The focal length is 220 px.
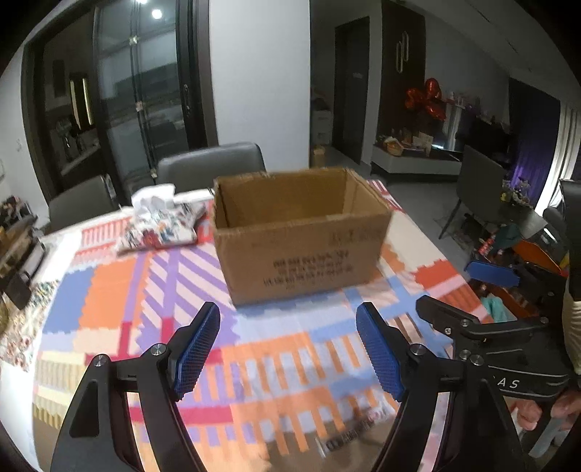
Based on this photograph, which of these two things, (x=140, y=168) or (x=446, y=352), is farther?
(x=140, y=168)

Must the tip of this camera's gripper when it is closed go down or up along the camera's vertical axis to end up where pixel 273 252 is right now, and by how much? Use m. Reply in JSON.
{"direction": "up", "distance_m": 0.028}

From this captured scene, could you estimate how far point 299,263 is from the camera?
0.967ft

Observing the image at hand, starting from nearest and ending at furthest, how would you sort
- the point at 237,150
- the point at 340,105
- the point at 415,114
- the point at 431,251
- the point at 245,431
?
the point at 245,431 < the point at 431,251 < the point at 237,150 < the point at 415,114 < the point at 340,105

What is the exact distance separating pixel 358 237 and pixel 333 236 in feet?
0.130

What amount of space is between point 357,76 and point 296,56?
1.870 m

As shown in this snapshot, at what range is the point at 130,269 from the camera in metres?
0.399

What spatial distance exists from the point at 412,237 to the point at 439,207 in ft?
6.812

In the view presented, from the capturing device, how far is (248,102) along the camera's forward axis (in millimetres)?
1132

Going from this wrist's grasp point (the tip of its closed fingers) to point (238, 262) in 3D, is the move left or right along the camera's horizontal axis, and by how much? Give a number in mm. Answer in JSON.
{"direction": "left", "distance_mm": 61}

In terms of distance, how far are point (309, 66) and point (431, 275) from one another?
1358 millimetres

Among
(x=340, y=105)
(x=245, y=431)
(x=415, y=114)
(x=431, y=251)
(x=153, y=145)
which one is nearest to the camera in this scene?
(x=245, y=431)

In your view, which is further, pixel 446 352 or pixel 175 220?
pixel 175 220

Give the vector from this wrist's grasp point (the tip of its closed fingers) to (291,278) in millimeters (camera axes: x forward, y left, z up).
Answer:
(183, -5, -10)

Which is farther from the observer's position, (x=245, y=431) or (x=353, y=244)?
(x=353, y=244)

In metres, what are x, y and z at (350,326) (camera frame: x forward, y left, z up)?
(0.312, -0.094, -0.120)

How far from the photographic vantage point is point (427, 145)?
6.837 ft

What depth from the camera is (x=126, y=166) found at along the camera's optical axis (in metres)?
1.226

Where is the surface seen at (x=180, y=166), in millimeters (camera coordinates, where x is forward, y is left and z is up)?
(651, 359, 270)

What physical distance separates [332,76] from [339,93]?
1.145 ft

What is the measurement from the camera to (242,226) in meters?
0.409

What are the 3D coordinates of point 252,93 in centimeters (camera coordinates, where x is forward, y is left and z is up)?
(110.2, 21.1, 91.9)

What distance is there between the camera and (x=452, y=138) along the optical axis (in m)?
2.327

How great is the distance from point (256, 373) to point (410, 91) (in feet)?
9.345

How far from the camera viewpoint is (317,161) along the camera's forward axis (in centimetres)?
152.7

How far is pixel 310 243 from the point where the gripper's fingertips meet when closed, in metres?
0.150

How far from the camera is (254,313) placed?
33.3 cm
